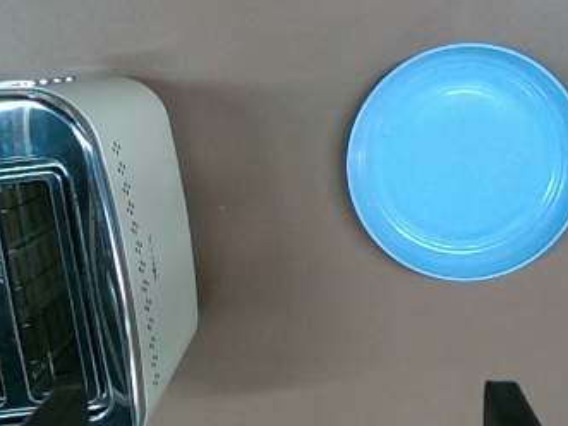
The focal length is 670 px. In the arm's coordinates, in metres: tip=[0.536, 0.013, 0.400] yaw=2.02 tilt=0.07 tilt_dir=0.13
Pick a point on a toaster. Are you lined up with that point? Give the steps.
Toaster: pixel (148, 224)
Spot straight below the gripper: (332, 141)
Gap right in the image ≈ -0.124 m
Gap up in the image ≈ -0.037 m
Image right, in the arm's axes = (cos(yaw), sin(yaw)) = (cos(2.02), sin(2.02)) = (-0.434, 0.901)
Image up, in the arm's axes = (-sin(yaw), cos(yaw)) = (-0.901, -0.434)
Move = gap right × image right + gap up × image up = -0.124 × (-0.434, 0.901) + (-0.037) × (-0.901, -0.434) = (0.087, -0.096) m
Goal = tip + move = (0.536, 0.013) + (0.087, -0.096) = (0.623, -0.083) m
Length of the move = √(0.087² + (-0.096)²) = 0.130 m
Lined up (within 0.02 m)? 0.130 ≥ 0.02, so no
